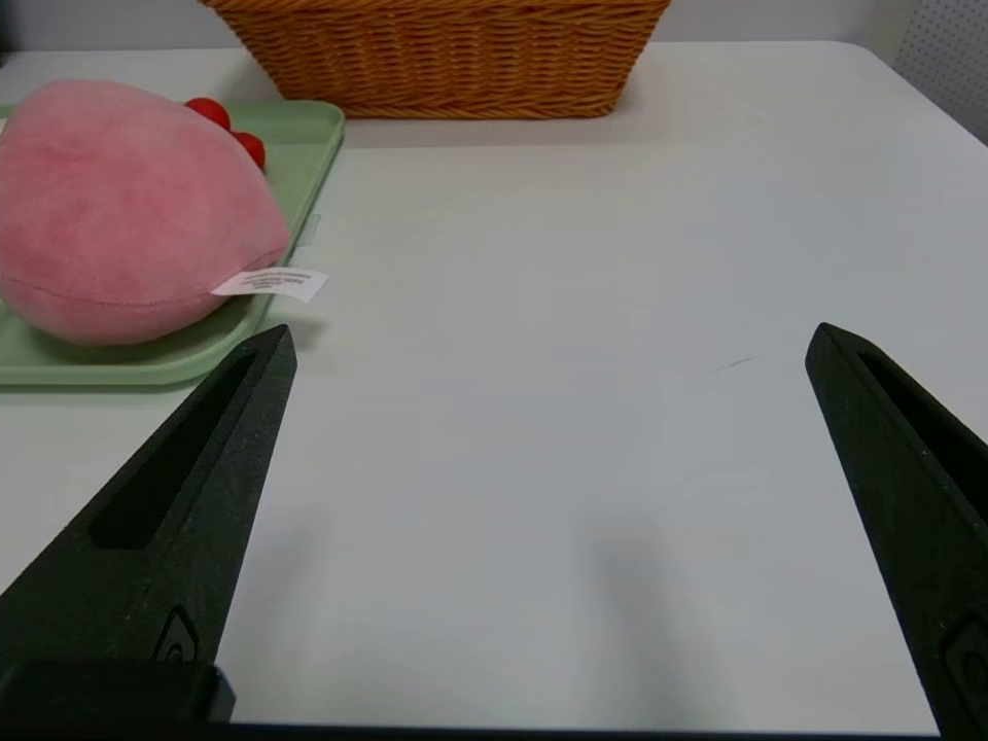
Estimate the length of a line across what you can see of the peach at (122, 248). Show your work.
Actual size ≈ 10.1 cm
Edge pixels: (90, 344), (172, 101)
Size in pixels = √((172 − 90)² + (344 − 101)²) = 256 px
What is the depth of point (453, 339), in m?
0.274
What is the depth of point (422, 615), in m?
0.181
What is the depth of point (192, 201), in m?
0.246
